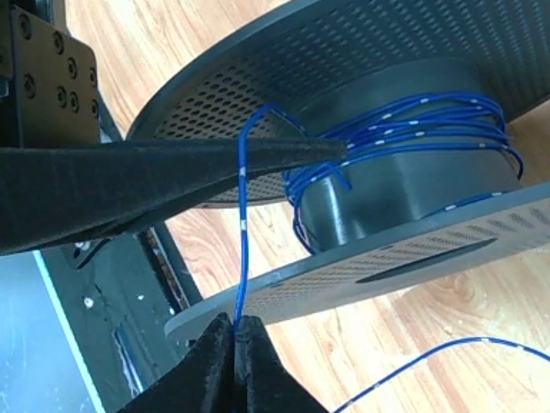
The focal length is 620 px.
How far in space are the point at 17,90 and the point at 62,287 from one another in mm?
416

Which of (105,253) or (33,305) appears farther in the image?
(33,305)

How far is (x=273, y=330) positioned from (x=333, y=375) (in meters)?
0.051

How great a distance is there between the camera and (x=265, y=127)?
0.215m

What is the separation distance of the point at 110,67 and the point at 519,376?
382mm

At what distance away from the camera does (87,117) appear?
0.189m

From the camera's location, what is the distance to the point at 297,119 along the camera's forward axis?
0.212 m

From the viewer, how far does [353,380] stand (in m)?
0.363

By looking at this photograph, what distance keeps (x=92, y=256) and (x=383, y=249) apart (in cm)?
39.6

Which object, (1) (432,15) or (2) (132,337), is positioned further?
(2) (132,337)

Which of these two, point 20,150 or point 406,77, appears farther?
point 406,77

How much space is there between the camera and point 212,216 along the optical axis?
17.16 inches

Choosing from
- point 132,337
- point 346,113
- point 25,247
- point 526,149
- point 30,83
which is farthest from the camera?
point 132,337

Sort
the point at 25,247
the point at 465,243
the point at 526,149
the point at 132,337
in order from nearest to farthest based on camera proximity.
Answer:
1. the point at 25,247
2. the point at 465,243
3. the point at 526,149
4. the point at 132,337

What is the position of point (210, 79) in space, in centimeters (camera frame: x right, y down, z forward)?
(-1.8, -3.5, 17.4)

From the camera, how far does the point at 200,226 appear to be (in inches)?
17.40

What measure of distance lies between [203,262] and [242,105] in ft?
0.851

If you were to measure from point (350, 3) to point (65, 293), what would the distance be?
0.445 meters

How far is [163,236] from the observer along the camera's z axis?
471mm

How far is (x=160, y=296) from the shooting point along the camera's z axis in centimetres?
46.6

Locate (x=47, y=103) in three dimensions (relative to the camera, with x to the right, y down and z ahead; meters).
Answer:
(-0.061, -0.027, 0.166)

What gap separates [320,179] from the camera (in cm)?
21.2

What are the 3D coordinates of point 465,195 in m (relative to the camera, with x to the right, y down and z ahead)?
(0.058, -0.003, 0.190)
